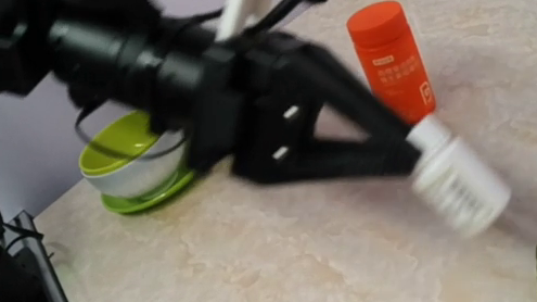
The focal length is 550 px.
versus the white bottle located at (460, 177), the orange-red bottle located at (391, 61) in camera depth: farther
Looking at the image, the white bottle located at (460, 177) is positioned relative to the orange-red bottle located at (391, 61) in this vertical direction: down.
